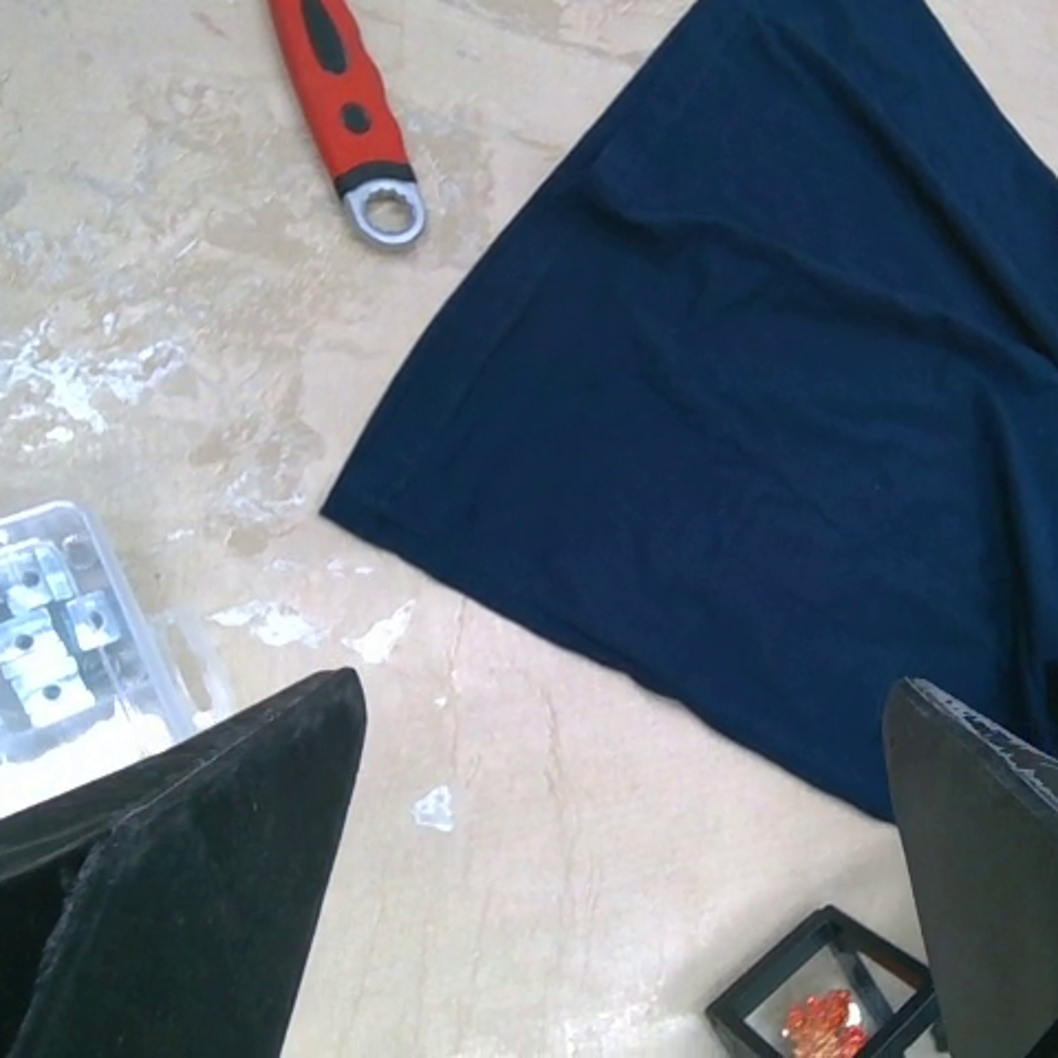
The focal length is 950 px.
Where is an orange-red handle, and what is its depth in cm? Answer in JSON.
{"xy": [322, 45], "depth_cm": 39.5}
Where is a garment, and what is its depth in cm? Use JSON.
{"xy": [763, 446], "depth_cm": 45.2}
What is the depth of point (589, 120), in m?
0.46
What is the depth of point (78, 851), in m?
0.08
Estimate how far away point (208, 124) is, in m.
0.39
